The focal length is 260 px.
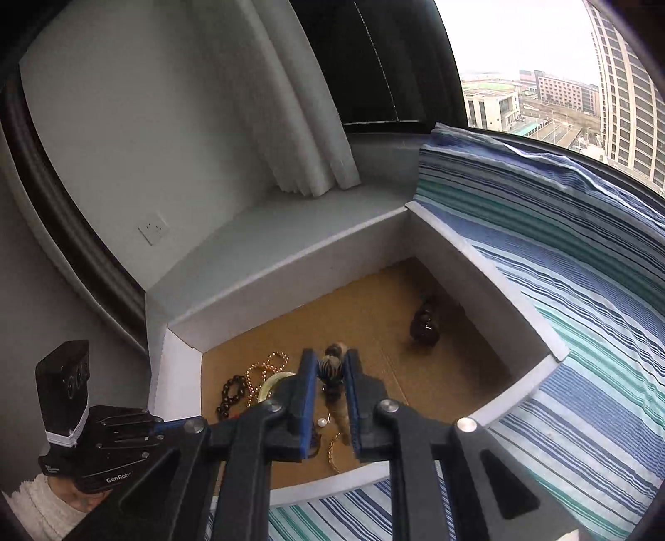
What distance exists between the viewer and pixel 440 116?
1.597 feet

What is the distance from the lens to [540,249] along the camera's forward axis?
337 mm

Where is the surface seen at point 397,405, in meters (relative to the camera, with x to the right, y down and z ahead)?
(0.023, 0.040, 0.078)

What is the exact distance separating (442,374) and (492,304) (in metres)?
0.105

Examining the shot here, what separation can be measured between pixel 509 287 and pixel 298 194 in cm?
72.3

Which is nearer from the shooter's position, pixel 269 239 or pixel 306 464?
pixel 306 464

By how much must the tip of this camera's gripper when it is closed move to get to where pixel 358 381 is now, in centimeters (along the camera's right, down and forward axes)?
(1.0, 0.0, -3.4)

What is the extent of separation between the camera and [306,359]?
0.374 feet

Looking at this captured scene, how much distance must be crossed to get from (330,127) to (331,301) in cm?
47.3

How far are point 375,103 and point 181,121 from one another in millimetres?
630

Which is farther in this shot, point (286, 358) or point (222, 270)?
point (222, 270)

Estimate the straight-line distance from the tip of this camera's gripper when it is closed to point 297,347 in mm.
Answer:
268

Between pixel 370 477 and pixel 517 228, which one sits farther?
pixel 517 228

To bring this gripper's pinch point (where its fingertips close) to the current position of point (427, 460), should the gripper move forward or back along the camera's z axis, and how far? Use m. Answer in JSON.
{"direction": "back", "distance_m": 0.076}

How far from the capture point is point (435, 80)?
41.7 cm

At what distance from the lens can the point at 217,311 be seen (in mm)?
395

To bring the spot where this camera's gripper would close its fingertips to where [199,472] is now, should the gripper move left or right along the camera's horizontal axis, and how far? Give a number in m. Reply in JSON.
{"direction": "left", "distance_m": 0.037}

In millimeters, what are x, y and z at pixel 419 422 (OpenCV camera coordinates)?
(28, 42, 69)

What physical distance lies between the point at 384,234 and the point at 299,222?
33.6 cm

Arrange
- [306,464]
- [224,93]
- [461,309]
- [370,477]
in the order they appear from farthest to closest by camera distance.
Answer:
[224,93] → [461,309] → [306,464] → [370,477]

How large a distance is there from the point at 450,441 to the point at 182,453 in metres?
0.081

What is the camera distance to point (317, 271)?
40.4 centimetres

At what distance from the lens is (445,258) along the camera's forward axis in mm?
322

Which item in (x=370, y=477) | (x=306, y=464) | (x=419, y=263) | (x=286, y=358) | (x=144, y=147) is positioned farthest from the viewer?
(x=144, y=147)

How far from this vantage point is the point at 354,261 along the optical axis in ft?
1.351

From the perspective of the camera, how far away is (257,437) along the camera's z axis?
0.209ft

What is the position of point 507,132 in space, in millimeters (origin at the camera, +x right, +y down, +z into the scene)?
(417, -362, 404)
